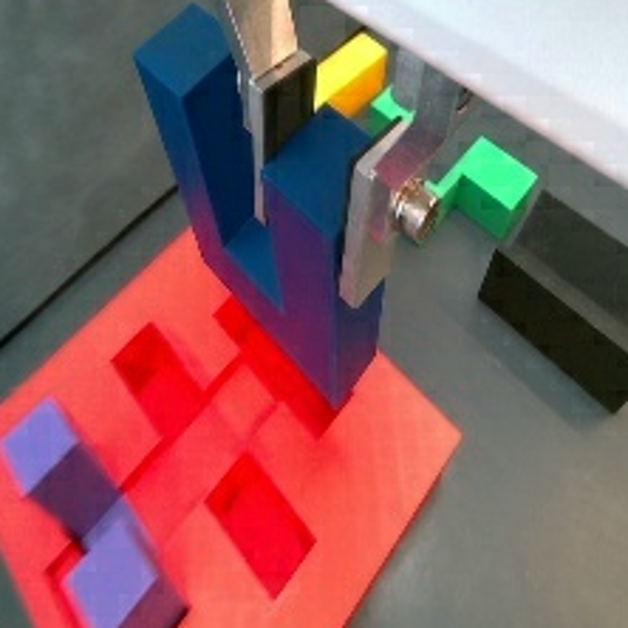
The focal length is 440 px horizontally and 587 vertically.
<question>Measured from the camera, is pixel column 437, row 459 farther than pixel column 142, row 157?</question>
<answer>No</answer>
<question>Where along the depth axis is pixel column 199, row 137, counting from the camera? Use a full sentence.</question>
<answer>Measured from the camera, pixel column 199, row 137 is 17.5 centimeters away.</answer>
<question>How far from the camera would you say pixel column 437, row 431 is? Use a full sentence.</question>
<answer>Pixel column 437, row 431 is at a depth of 27.8 centimeters.</answer>
<question>pixel column 493, row 258 further than 20 centimeters from cam</question>
<answer>Yes</answer>
<question>Tell me the distance from the viewpoint to pixel column 403, row 145. Use a full sentence.</question>
<answer>By my estimate, pixel column 403, row 145 is 11.8 centimeters from the camera.</answer>
<question>If you measured straight from pixel column 403, row 145 to pixel column 199, row 137 with a ruler, what would you get? Use a full sentence.</question>
<answer>As the crow flies, pixel column 403, row 145 to pixel column 199, row 137 is 9.2 centimeters.</answer>
<question>From the camera's point of view, is pixel column 538, row 366 more than 50 centimeters away?</question>
<answer>No</answer>
<question>If I drew a straight line from pixel column 142, row 157 to pixel column 437, row 459, how long would it be? Use a full sentence.</question>
<answer>The actual distance between pixel column 142, row 157 and pixel column 437, row 459 is close to 33.7 centimeters.</answer>
